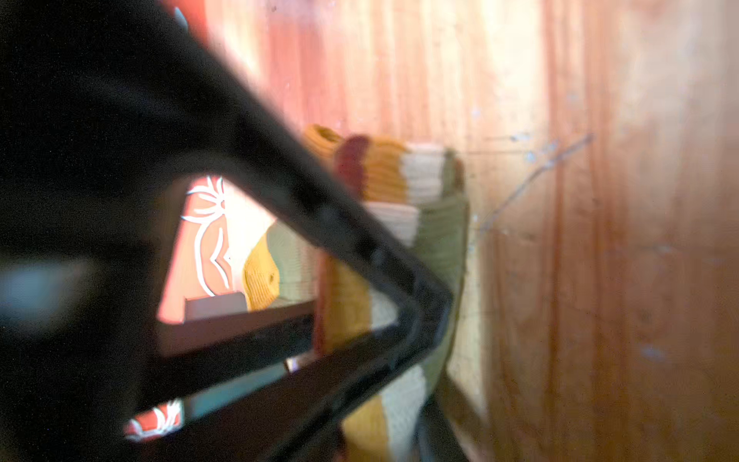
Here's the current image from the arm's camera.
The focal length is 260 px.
What's the depth to the surface at (542, 373)?
6 cm.
What's the depth to the surface at (480, 345)?
7 cm.
What's the depth to the surface at (306, 71)?
16 cm.
What's the depth to the surface at (325, 35)?
13 cm.
What's the depth to the surface at (460, 426)?
8 cm.
